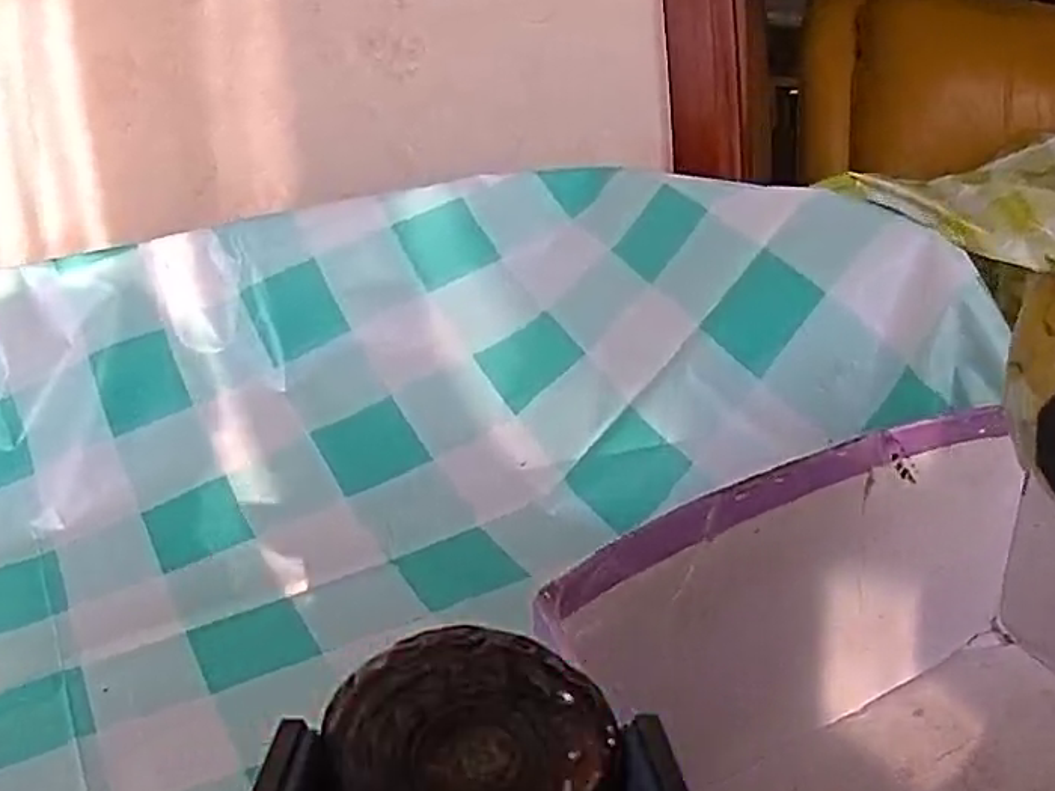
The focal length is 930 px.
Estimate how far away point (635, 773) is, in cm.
10.8
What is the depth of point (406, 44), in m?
0.807
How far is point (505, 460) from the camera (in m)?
0.539
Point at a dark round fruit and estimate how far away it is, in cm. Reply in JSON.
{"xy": [473, 754], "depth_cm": 11.0}
